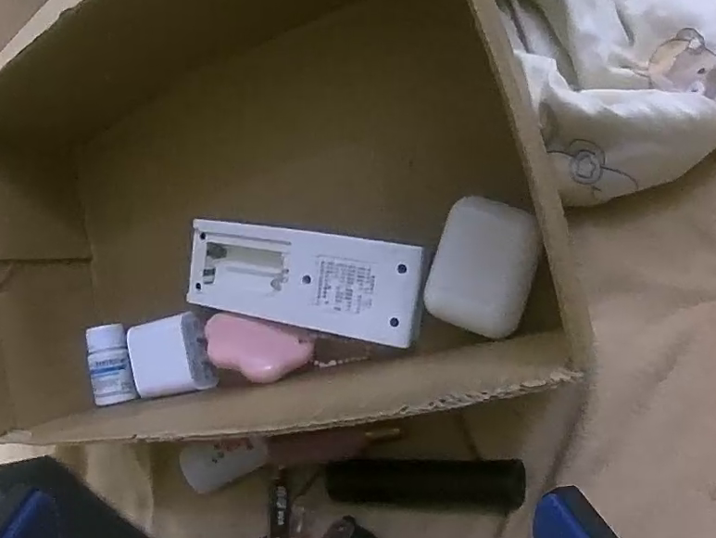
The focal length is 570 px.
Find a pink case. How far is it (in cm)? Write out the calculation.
Location: (258, 351)
Edges: (204, 339), (309, 365)
Size in the image = √((309 − 204)² + (365 − 339)²) = 108 px
True size ≈ 5.3 cm
Depth = focal length × true size / size in the image = 570 × 5.3 / 108 = 28.0 cm
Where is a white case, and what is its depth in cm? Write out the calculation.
Location: (479, 265)
Edges: (464, 328), (505, 204)
Size in the image = √((505 − 464)² + (328 − 204)²) = 131 px
True size ≈ 5.3 cm
Depth = focal length × true size / size in the image = 570 × 5.3 / 131 = 23.1 cm
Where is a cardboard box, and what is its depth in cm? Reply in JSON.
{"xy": [304, 411], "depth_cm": 19.0}
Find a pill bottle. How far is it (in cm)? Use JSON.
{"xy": [110, 363], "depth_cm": 32.1}
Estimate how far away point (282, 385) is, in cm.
25.2
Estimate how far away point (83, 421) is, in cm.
28.3
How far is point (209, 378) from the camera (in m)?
0.30
